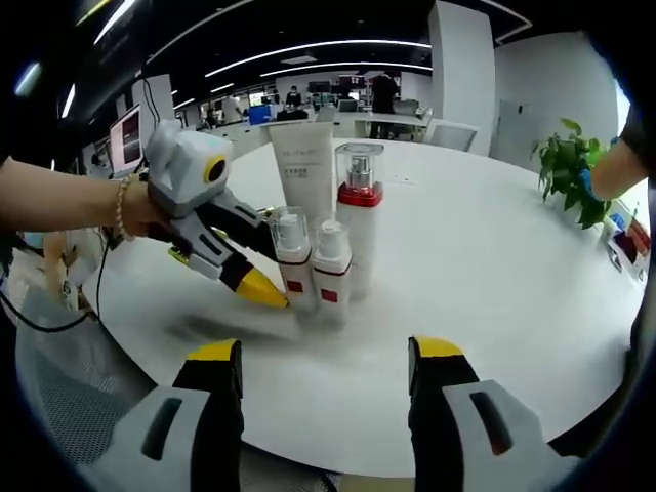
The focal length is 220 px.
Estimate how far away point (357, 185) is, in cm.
18.1
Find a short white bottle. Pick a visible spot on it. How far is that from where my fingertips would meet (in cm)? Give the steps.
Where the fingertips would meet: pixel (343, 335), depth ≈ 12.8 cm
Short white bottle: pixel (331, 256), depth ≈ 16.9 cm
Forward = object depth - fingertip depth = 16.9 - 12.8 = 4.1 cm
Right of the fingertips ≈ -0.6 cm
Down from the fingertips ≈ -4.8 cm
Distance = sqrt(forward^2 + right^2 + down^2) = sqrt(4.1^2 + (-0.6)^2 + (-4.8)^2) = 6.3 cm
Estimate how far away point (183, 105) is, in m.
4.076
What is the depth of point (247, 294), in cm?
18.4
